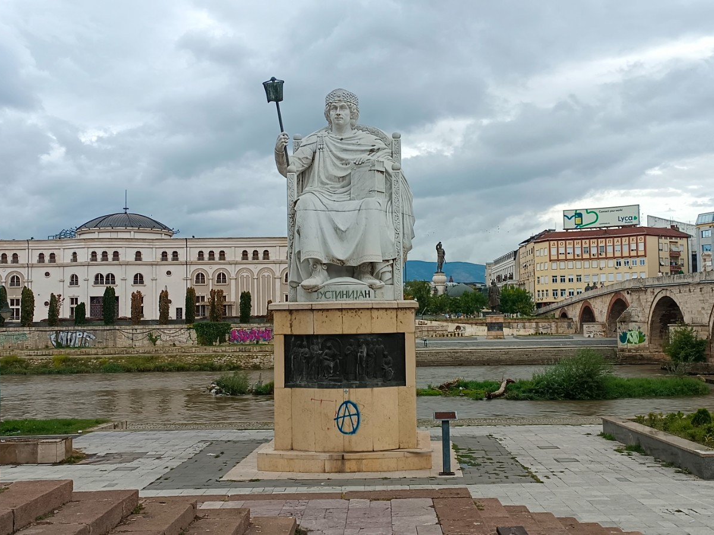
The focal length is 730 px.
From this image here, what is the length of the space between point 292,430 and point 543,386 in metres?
15.5

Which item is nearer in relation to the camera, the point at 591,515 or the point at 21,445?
the point at 591,515

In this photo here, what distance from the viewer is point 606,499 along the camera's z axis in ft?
27.7

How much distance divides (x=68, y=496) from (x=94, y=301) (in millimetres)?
70798

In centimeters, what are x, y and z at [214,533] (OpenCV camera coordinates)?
(-113, 212, 583)

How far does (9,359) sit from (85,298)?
100ft

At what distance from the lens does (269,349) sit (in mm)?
45881

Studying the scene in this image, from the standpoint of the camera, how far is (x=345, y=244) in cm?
1065

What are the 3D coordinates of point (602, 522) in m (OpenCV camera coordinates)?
(2.53, 2.63, 7.40)

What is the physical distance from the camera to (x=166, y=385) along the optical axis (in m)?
33.5

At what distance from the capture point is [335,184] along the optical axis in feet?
36.8

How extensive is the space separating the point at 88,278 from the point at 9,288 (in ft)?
24.5

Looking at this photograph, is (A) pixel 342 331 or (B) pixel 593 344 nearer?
(A) pixel 342 331

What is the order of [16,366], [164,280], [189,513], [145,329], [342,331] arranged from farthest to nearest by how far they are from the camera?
[164,280] > [145,329] > [16,366] > [342,331] > [189,513]

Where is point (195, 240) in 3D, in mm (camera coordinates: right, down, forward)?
(-16170, -2739, 73642)

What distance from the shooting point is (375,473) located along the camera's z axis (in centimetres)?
972

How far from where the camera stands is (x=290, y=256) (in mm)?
10986

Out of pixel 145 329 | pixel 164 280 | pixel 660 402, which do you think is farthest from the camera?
pixel 164 280

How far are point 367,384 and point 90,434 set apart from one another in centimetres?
793

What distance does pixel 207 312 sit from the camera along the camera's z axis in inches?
2828

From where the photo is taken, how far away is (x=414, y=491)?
8137 millimetres

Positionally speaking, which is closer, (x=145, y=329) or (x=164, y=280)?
(x=145, y=329)

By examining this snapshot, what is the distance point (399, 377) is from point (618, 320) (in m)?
42.6
